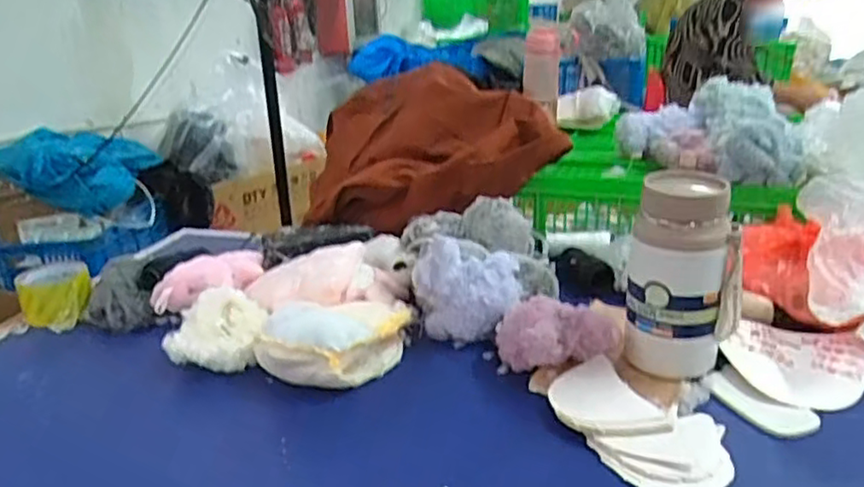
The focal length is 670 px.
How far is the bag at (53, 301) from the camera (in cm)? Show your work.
Edge pixels: (14, 285), (92, 285)
Actual span ≈ 10.7 cm
Span in pixels = 92 - 14 = 78 px
Distance from the camera = focal length · actual span / span in pixels = 670 · 10.7 / 78 = 91.9 cm
